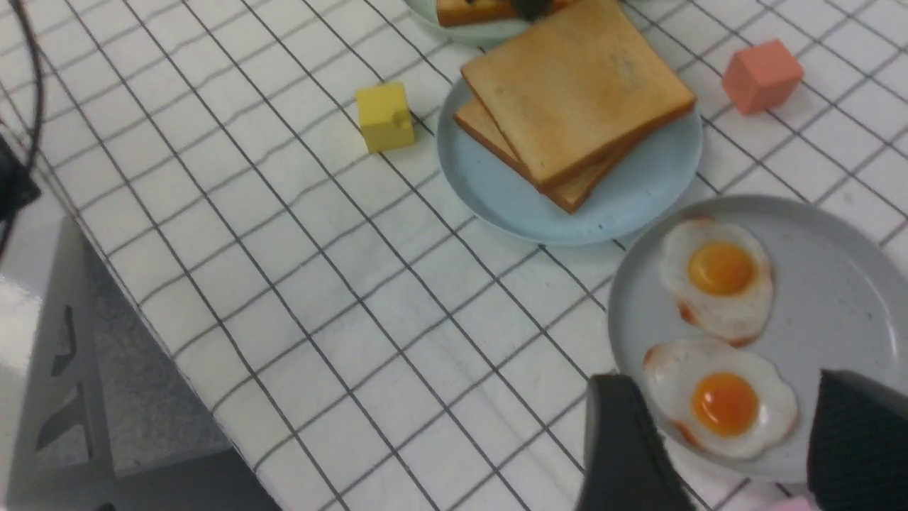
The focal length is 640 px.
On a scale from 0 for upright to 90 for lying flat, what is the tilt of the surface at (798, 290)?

Roughly 89 degrees.

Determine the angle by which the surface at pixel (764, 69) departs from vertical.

Roughly 89 degrees.

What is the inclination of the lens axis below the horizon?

Roughly 63 degrees.

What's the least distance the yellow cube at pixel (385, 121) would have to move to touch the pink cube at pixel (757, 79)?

Roughly 230 mm.

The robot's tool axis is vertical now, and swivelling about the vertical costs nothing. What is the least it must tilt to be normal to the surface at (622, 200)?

Roughly 3 degrees.

